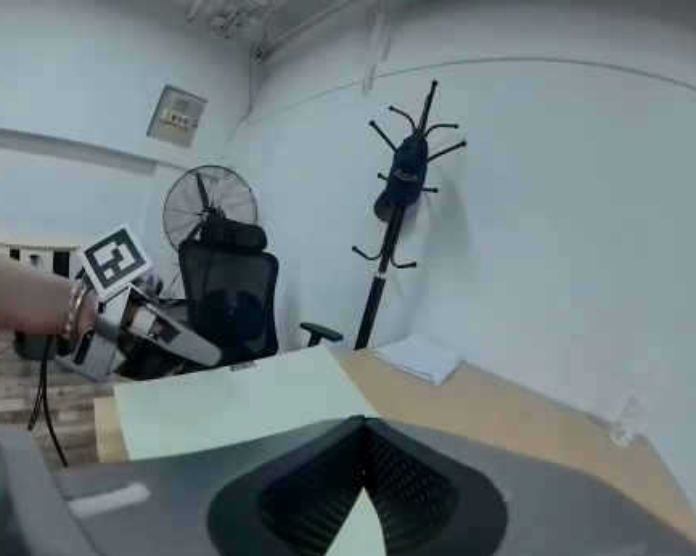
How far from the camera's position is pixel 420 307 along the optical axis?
977mm

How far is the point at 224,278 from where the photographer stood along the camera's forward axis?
115.7 centimetres

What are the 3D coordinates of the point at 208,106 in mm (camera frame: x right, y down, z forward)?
(-1447, -1783, 2089)

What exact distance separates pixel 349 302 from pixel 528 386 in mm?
862

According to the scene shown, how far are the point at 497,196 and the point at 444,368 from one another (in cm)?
66.4

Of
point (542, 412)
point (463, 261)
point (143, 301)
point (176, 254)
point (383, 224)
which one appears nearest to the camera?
point (143, 301)

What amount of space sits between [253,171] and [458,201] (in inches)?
73.46

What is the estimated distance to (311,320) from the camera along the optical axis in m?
1.390

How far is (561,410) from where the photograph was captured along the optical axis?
1.721ft

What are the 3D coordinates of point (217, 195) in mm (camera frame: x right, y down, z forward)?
(-1021, -660, 1774)

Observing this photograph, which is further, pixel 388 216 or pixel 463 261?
pixel 388 216

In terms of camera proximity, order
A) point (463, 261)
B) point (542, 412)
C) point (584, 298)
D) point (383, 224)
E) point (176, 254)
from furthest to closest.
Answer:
point (176, 254)
point (383, 224)
point (463, 261)
point (584, 298)
point (542, 412)

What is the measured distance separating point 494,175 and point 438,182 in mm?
234

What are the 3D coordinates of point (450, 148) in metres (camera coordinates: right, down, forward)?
(0.349, -0.457, 0.760)

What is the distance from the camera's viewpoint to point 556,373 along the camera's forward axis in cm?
61.5

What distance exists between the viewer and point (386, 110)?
118.4 cm

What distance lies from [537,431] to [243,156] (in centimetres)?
288.1

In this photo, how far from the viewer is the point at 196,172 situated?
64.70 inches

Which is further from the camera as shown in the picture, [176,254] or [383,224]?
[176,254]

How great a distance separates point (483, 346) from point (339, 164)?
119.8cm

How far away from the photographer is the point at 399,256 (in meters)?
1.064

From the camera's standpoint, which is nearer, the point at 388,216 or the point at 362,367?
the point at 362,367

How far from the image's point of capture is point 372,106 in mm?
1253
